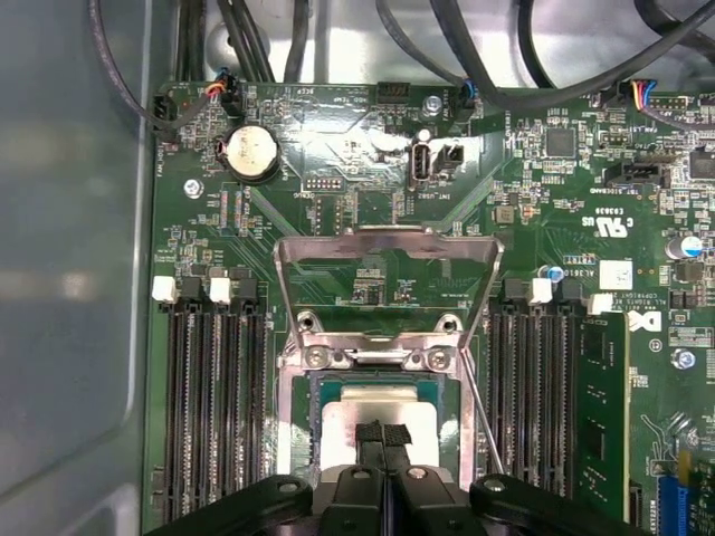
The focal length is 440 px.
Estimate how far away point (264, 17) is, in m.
0.197
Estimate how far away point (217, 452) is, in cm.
17.1
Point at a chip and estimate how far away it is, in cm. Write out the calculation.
Location: (560, 139)
Endpoints: (546, 142), (575, 142)
Apparent size = 575 - 546 = 29 px
Real size ~ 1.2 cm
Distance from the camera = focal length * real size / apparent size = 440 * 1.2 / 29 = 18.2 cm
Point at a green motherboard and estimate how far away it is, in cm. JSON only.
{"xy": [509, 293], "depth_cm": 16.0}
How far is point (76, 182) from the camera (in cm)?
13.2
